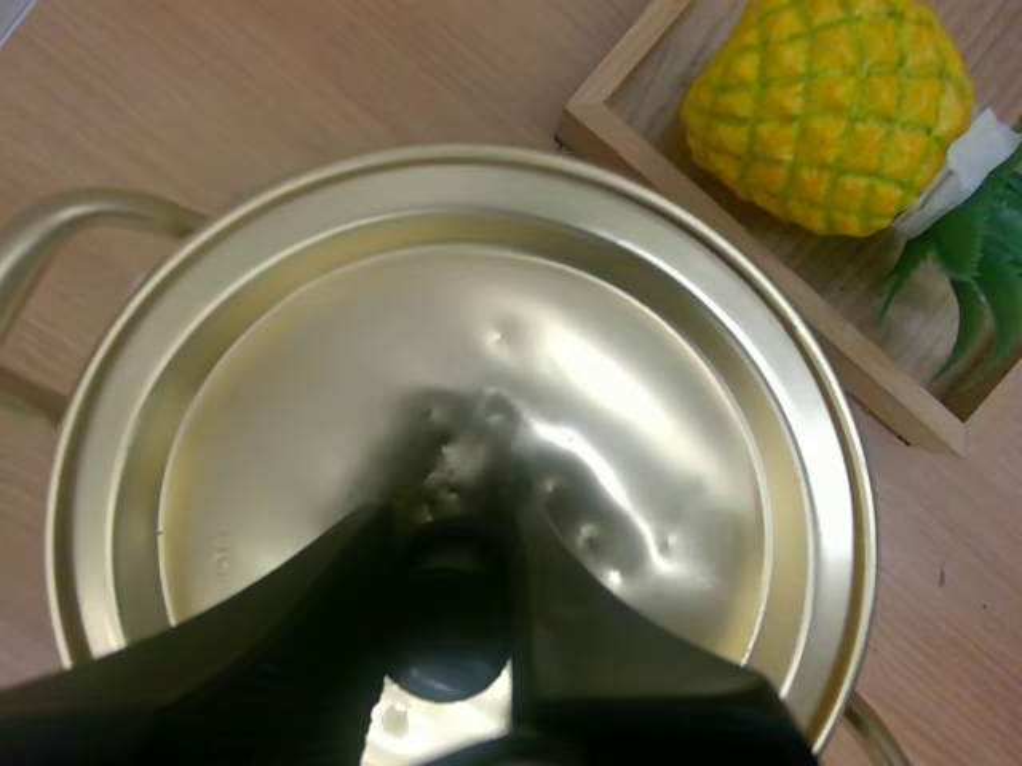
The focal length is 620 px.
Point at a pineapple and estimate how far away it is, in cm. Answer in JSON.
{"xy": [827, 110], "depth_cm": 14.2}
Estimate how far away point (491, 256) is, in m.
0.129
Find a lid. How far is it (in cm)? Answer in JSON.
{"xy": [392, 278], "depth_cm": 12.9}
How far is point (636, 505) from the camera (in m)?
0.134
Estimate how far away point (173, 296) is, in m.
0.123
